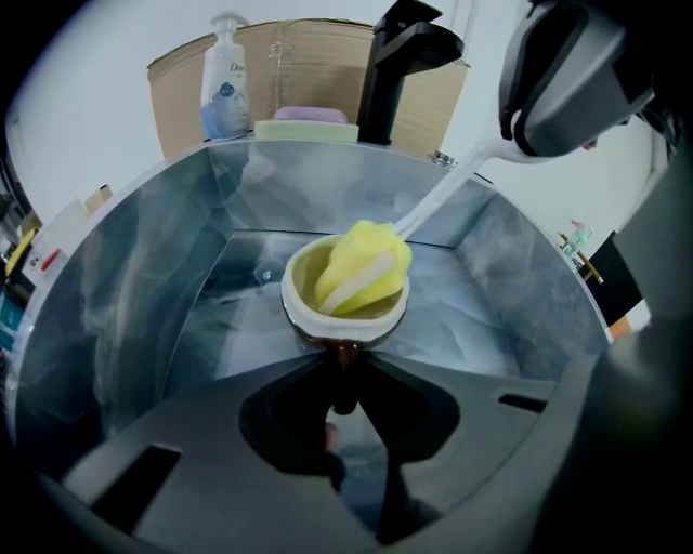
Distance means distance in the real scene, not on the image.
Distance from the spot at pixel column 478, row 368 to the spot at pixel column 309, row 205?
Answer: about 290 mm
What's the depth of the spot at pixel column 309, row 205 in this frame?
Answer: about 207 mm
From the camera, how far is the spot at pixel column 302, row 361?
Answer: about 87 mm
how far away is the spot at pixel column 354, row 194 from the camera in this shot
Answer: about 198 mm
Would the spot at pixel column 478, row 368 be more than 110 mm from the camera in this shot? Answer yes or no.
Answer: yes
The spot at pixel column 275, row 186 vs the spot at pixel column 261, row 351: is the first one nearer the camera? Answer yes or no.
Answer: no
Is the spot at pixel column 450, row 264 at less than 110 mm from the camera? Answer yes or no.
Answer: no
